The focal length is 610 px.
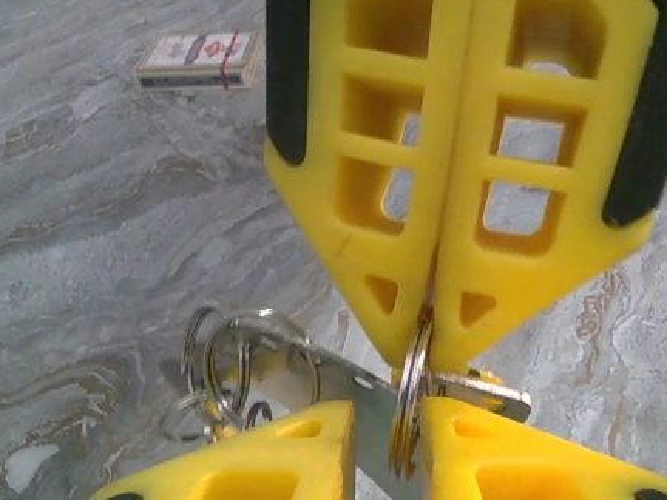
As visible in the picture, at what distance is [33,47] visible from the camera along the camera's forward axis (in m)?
0.536

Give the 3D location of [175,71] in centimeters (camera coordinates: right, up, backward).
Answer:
(-11.9, 13.5, -45.7)

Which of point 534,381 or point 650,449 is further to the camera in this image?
point 534,381

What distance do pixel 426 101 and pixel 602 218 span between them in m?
0.026

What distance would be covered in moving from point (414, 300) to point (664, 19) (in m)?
0.047

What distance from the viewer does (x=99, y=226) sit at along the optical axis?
0.372 m

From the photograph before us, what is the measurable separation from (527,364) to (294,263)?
13.3 centimetres

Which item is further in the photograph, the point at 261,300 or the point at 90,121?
the point at 90,121

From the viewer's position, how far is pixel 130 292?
1.097 feet

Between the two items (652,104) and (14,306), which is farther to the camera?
(14,306)

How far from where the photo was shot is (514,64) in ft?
0.246

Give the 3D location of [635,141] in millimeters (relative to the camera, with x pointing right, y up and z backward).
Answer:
(34, 12, -66)

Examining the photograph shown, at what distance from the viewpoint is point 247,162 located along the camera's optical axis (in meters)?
0.399

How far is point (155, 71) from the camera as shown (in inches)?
18.08

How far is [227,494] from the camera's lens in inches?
3.00

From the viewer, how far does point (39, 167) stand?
16.40 inches

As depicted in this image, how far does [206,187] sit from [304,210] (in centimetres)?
31.3

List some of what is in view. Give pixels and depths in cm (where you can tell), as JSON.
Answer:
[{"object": "white-and-pink card", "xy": [195, 56], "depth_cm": 46.4}, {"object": "ring", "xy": [408, 406]}]
